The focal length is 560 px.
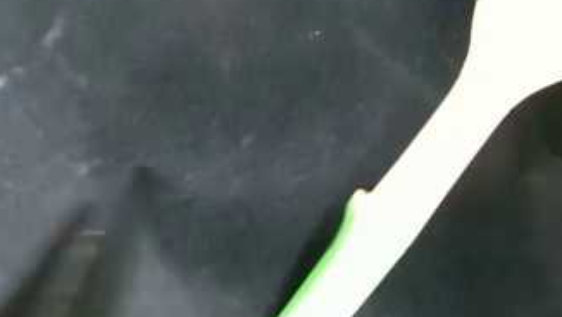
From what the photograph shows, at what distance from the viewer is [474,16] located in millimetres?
103

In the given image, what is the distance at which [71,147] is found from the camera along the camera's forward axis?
12.2 centimetres

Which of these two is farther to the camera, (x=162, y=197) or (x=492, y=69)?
(x=162, y=197)

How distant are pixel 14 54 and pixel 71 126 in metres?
0.018

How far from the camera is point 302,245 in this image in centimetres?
13.1

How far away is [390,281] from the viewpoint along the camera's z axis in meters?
0.133

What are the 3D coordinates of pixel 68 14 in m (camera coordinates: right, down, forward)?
(-0.041, -0.028, 0.110)

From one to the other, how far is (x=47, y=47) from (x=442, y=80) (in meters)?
0.079

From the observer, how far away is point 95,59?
0.372 ft

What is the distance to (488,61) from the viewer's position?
0.104 meters

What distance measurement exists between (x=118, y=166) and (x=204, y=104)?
0.025 metres

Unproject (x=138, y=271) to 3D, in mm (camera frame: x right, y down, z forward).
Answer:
(-35, 28, 136)

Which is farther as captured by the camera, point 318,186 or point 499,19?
point 318,186

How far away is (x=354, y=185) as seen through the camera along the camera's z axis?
0.123 m

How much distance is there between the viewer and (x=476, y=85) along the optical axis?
10.6 cm

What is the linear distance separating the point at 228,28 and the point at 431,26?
3.9 centimetres

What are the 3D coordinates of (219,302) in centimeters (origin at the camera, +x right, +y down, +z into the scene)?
(-1.5, 3.7, 13.9)

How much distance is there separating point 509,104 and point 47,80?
0.303 feet

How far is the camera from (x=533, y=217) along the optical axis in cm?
12.2

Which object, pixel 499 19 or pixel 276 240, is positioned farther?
pixel 276 240
